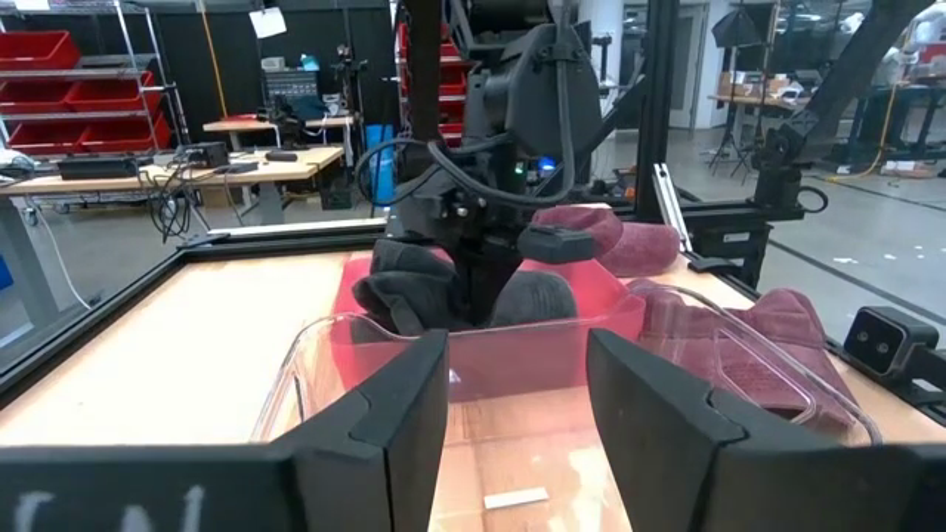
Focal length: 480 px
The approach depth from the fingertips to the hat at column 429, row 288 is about 25.3 centimeters.
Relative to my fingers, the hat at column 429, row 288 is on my left.
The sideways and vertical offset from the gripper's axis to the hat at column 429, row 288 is 4.9 centimeters to the left and 8.7 centimeters down.
